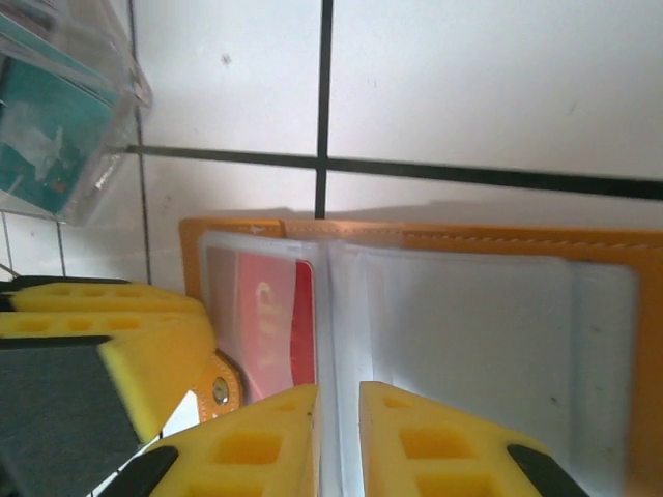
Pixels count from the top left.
Input: Please report the left/right offset of the small orange-brown leather-look card holder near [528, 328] from the gripper. Answer in a sentence.
Output: To line the gripper up with the small orange-brown leather-look card holder, it needs to move 39mm right.
Input: hmm, the stitched orange cover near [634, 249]... left of my hand or right? Answer in a sentence.
Output: From the hand's current position, the stitched orange cover is to the right.
Input: how far sideways is the red VIP card from the tool tip
Answer in a sentence.
Output: The left/right gap between the gripper fingers and the red VIP card measures 20mm left.
